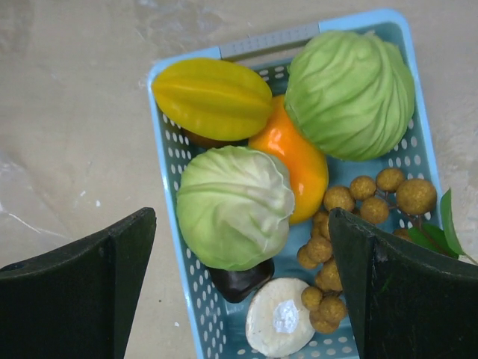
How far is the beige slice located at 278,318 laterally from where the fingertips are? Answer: right by 3.3 centimetres
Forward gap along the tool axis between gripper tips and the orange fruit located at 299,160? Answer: 9.2 centimetres
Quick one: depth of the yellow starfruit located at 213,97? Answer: 22.0 centimetres
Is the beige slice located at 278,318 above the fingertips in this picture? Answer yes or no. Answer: no
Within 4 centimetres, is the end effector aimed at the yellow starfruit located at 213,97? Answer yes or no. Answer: yes
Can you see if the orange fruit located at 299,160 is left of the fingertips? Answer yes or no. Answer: no
